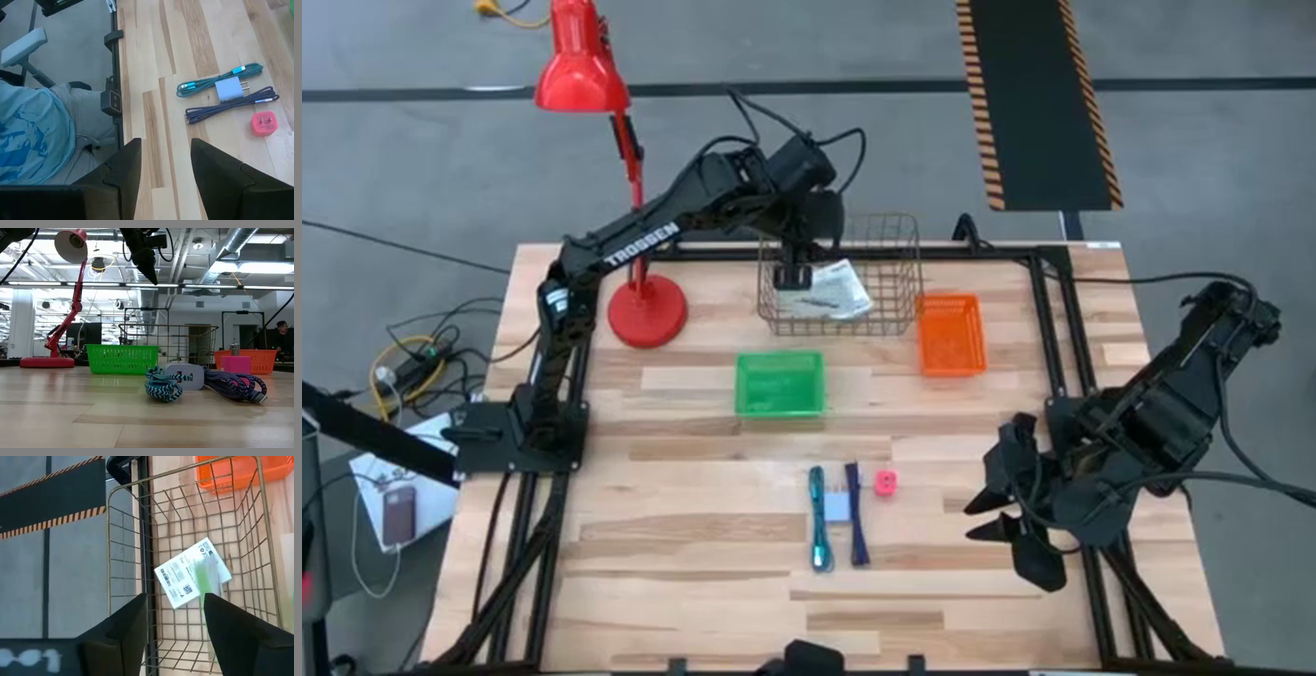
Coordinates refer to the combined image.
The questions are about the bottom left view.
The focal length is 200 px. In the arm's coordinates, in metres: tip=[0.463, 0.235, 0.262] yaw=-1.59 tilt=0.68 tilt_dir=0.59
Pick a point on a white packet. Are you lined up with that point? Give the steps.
White packet: at (194, 572)
Spot straight below the gripper: (229, 605)
Error right in the image ≈ -0.054 m
Error up in the image ≈ 0.057 m
Image right, in the arm's axes = (cos(yaw), sin(yaw)) = (cos(-1.59), sin(-1.59)) = (-0.019, -1.000)
Image up, in the arm's axes = (-sin(yaw), cos(yaw)) = (1.000, -0.019)
Move = error right × image right + error up × image up = -0.054 × (-0.019, -1.000) + 0.057 × (1.000, -0.019) = (0.058, 0.053) m
Target = tip + move = (0.463, 0.235) + (0.058, 0.053) = (0.521, 0.288) m
Distance to move = √(0.058² + 0.053²) = 0.079 m
Lined up (within 0.02 m)? 0.079 ≥ 0.02, so no
